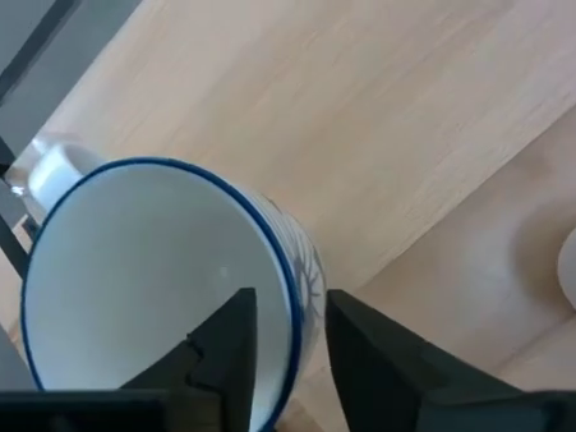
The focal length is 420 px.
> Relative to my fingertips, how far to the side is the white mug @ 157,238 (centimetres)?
3.9 cm to the left
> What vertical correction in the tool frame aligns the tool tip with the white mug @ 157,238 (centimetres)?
1.2 cm up
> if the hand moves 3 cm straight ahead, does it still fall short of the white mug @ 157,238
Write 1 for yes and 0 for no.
0
